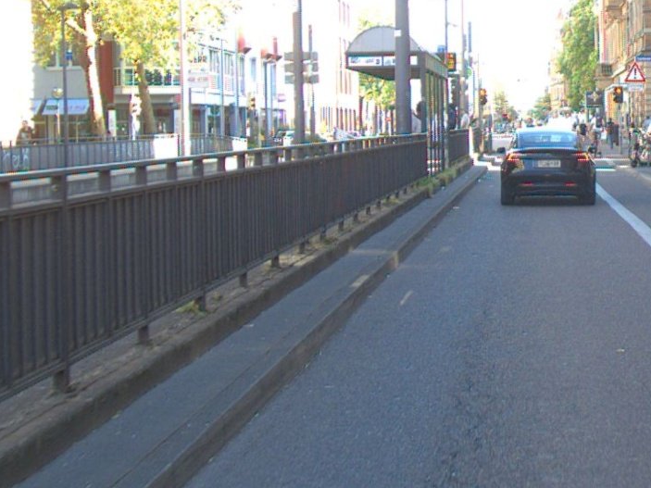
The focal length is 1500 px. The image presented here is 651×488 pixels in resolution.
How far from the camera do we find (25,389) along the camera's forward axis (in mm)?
6375

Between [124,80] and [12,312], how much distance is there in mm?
75287

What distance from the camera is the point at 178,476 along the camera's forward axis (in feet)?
20.7

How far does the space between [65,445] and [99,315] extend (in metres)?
1.12

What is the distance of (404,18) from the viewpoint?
92.1 feet

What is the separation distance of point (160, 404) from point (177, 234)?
1.57 metres

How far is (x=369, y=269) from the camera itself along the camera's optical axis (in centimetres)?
1437

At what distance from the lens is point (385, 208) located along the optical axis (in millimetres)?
20949

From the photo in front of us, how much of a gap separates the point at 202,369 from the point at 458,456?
82.0 inches

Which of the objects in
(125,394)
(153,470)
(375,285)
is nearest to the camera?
(153,470)

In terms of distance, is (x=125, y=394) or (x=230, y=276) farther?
(x=230, y=276)

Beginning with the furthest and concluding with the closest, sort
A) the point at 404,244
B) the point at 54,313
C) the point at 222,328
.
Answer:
1. the point at 404,244
2. the point at 222,328
3. the point at 54,313

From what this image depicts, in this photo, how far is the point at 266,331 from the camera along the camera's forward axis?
10.2 m

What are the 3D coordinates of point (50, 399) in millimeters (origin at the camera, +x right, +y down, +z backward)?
(-1192, 644, -6949)

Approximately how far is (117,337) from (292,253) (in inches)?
219

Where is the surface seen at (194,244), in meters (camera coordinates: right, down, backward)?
(-0.79, -0.01, -9.50)

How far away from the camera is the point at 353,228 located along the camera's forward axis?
17318 millimetres

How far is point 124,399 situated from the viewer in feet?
23.8

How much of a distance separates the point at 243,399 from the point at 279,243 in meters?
4.62

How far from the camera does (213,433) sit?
7068 millimetres

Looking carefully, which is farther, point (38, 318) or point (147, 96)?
point (147, 96)

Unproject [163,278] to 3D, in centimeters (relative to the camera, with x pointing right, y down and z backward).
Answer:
(-90, 17, -872)
